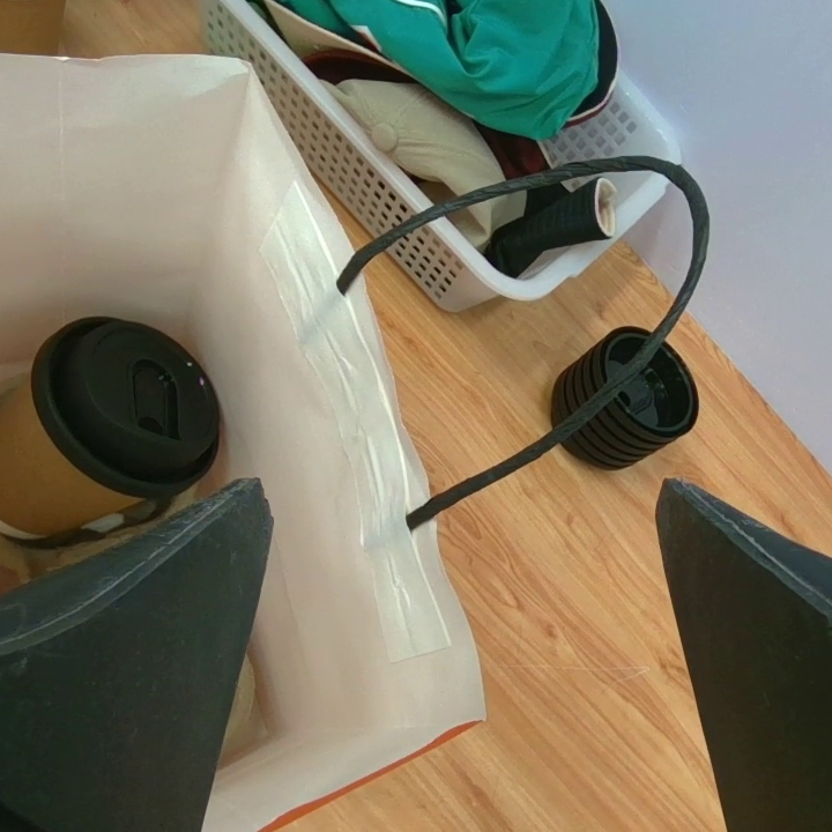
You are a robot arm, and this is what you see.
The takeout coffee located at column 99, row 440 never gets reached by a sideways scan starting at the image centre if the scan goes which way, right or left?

right

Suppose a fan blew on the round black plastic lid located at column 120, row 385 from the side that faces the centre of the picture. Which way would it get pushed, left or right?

left

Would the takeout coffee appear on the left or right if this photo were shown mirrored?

right

